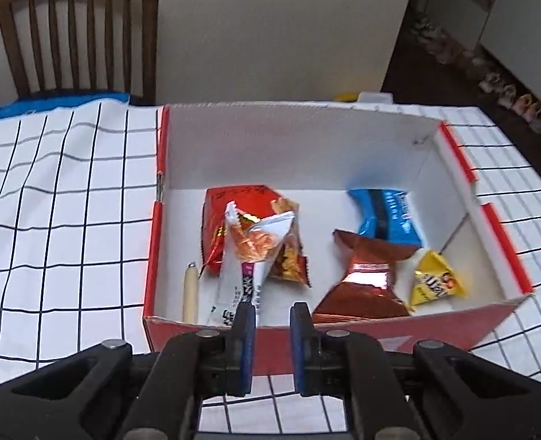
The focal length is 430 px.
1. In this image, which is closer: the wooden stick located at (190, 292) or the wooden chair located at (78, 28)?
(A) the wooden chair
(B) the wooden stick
B
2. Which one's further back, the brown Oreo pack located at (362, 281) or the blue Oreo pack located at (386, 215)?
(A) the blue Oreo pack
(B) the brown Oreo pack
A
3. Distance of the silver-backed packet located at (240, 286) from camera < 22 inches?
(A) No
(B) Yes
B
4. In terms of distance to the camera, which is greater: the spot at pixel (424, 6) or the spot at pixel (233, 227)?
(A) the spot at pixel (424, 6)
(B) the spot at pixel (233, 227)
A
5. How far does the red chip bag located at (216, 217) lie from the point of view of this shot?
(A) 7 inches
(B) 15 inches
B
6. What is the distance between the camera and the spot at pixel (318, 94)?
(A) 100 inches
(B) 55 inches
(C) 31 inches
B
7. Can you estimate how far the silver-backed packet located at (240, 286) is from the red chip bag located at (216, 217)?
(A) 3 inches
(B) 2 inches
A
